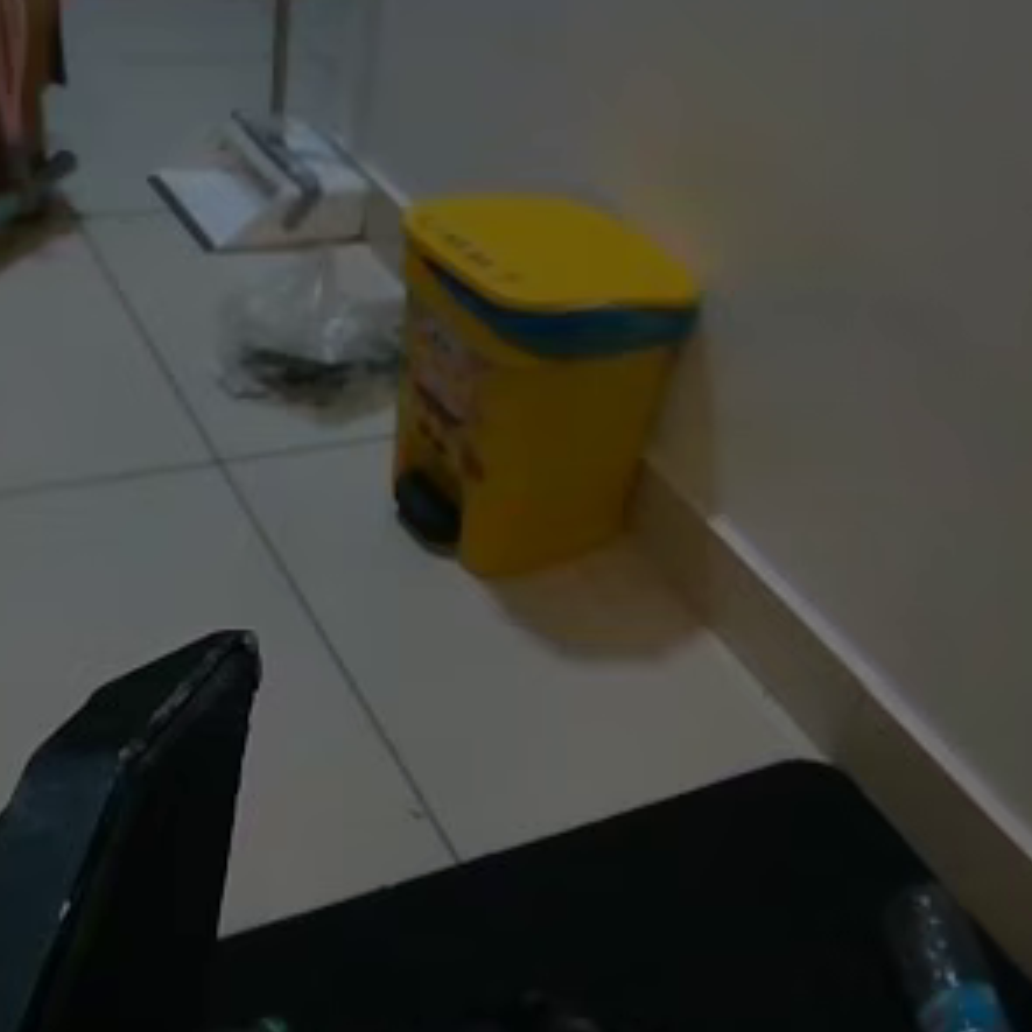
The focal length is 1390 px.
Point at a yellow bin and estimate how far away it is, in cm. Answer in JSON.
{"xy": [536, 358], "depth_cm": 99.7}
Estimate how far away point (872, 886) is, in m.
0.91
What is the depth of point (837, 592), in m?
1.00
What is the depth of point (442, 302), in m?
1.03
